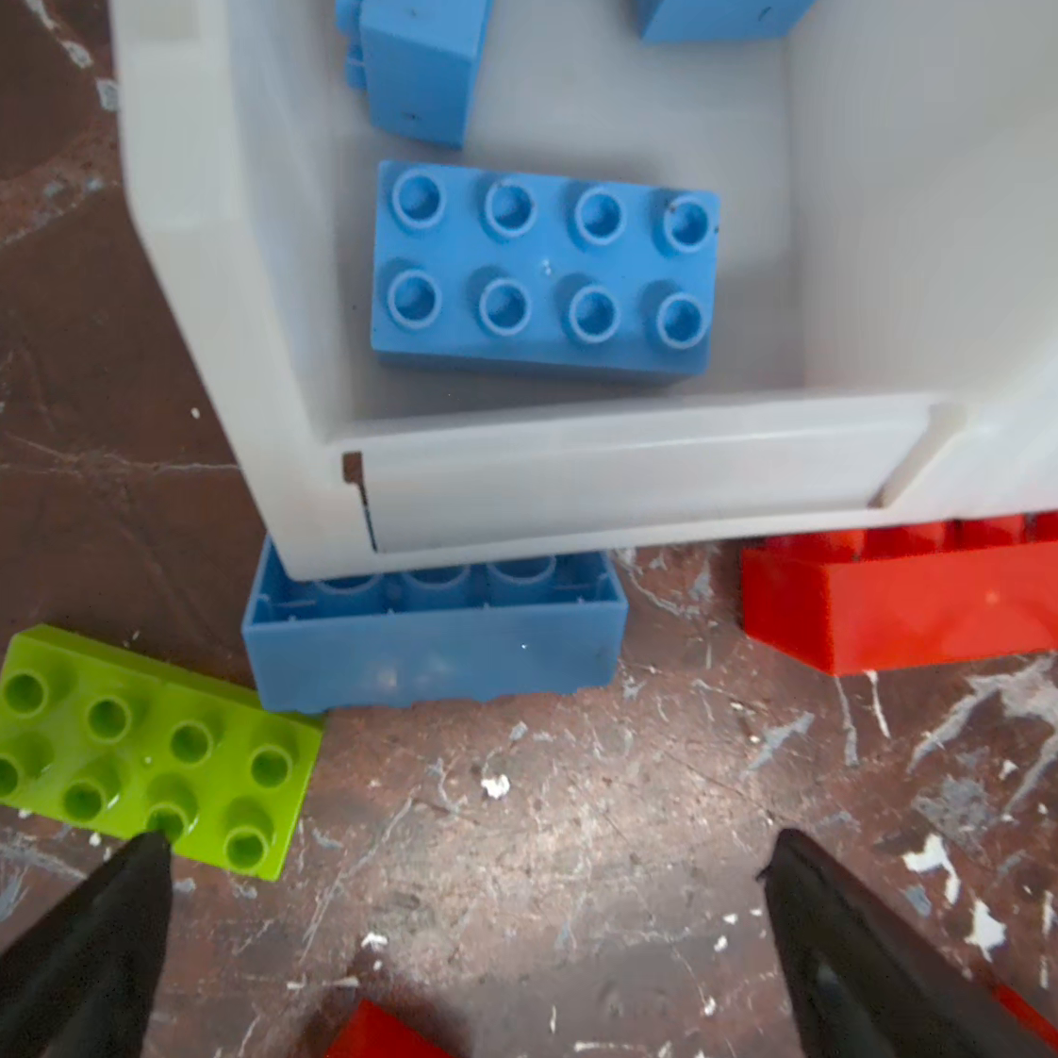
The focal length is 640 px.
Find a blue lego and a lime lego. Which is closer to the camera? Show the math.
Blue lego: at (432, 632), depth ≈ 10.8 cm
Lime lego: at (144, 751), depth ≈ 12.9 cm
Compare the depths: 10.8 < 12.9
Answer: blue lego
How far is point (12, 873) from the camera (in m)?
0.137
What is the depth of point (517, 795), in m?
0.145
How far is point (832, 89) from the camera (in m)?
0.123
